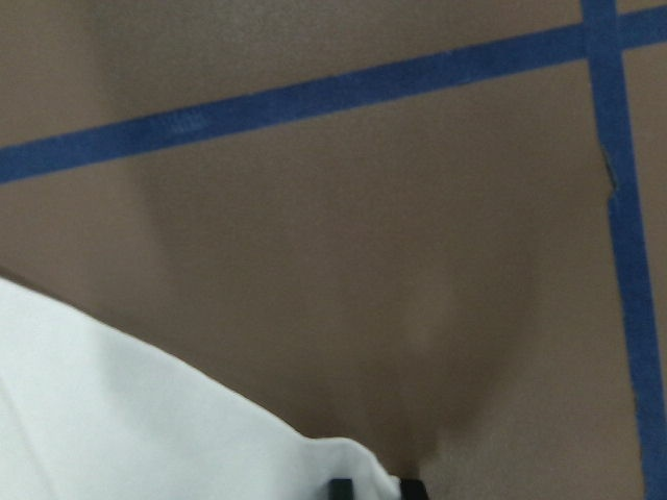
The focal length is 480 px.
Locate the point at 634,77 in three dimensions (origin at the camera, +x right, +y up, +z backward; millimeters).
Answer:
(87, 50, -140)

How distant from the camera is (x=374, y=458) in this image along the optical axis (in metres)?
0.152

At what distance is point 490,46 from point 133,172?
0.110m

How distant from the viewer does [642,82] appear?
14.0 cm

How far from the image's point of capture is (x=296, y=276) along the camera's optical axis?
0.147 m

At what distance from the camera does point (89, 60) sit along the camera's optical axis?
0.138m

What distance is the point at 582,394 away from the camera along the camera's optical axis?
152 millimetres

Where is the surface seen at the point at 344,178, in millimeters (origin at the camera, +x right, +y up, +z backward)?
(3, 21, -143)

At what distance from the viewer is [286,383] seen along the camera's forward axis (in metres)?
0.151

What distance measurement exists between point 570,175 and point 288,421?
11.5 cm

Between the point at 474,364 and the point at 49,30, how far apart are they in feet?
0.524

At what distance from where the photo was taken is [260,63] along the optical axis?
0.138 m

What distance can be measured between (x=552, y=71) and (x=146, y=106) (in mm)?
118

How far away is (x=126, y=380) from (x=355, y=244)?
0.269 ft

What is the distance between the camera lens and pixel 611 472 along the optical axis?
0.156 m

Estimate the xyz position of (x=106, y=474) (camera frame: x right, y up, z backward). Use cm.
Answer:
(-7.2, -7.1, -15.1)

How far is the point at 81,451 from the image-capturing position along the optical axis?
0.150 meters
